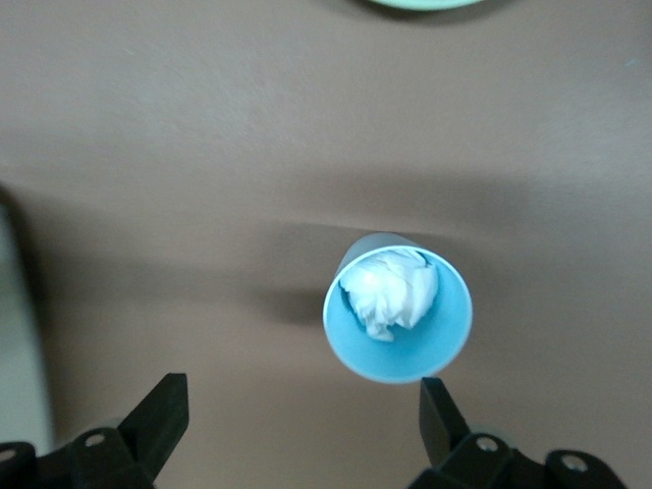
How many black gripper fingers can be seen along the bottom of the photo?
Two
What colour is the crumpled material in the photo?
The crumpled material is white.
Hey, which is nearer the camera, the surface at x=254, y=440 or the surface at x=4, y=225? Answer in a sentence.
The surface at x=4, y=225 is closest.
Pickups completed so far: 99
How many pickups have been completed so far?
99 pickups
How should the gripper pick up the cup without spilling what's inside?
Grip its sides gently, keeping it upright
